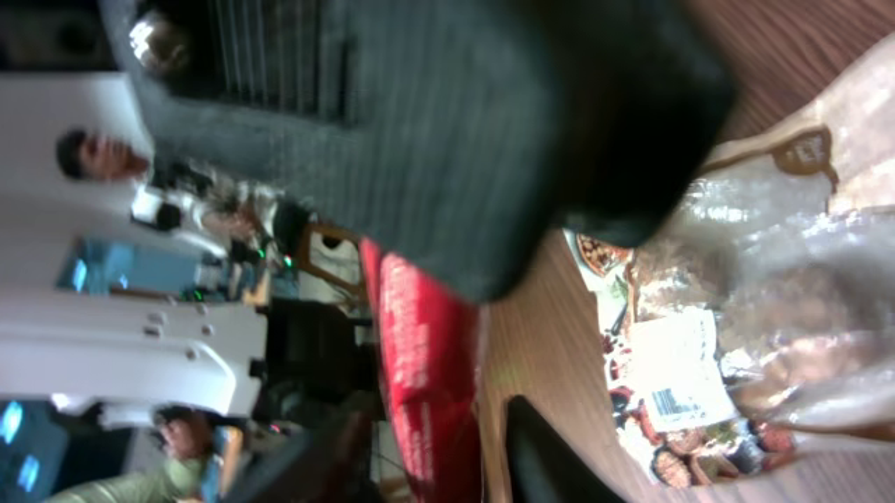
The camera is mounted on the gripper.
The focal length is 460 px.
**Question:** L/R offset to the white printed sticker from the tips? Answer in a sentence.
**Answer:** Taken left-right from the claw, the white printed sticker is located 10.0cm right.

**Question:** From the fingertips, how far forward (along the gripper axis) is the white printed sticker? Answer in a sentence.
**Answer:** The approach-axis offset between the TCP and the white printed sticker is 8.3cm.

